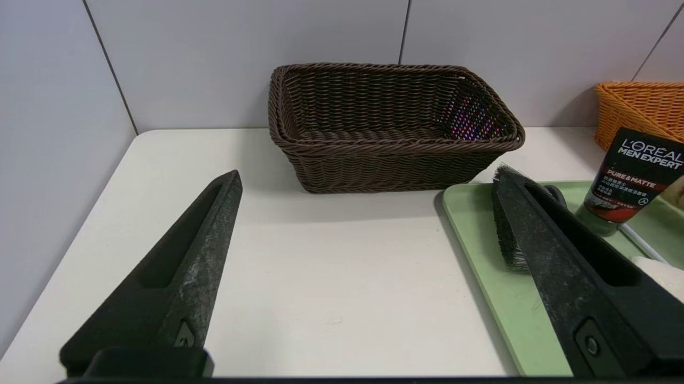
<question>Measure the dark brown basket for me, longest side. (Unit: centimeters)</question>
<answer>29.6 cm</answer>
